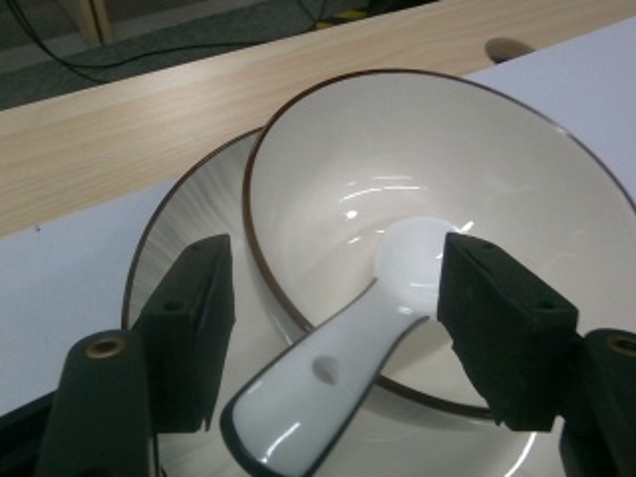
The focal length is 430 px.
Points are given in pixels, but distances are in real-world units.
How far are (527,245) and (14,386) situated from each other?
186 mm

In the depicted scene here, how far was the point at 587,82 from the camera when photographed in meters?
0.303

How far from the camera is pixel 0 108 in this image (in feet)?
3.469

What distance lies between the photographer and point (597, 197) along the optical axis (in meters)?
0.140

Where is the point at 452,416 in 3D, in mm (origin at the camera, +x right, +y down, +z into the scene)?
(27, 36, 88)

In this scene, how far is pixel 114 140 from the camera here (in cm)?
23.4

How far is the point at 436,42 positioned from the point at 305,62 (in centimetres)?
11.4

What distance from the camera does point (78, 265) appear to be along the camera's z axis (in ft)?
0.546

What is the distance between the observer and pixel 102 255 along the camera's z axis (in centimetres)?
17.0

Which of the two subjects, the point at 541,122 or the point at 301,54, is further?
the point at 301,54

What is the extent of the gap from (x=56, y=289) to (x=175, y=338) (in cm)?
12.3

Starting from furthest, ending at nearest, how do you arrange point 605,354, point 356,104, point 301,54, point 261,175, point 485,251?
point 301,54 → point 356,104 → point 261,175 → point 485,251 → point 605,354

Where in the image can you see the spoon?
(340, 368)

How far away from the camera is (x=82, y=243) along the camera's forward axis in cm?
17.2

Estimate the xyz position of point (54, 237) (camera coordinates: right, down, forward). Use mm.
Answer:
(-108, 0, 171)

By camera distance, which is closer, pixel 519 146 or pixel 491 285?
pixel 491 285

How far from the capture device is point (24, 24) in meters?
1.120

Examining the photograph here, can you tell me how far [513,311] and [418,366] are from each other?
0.333 ft
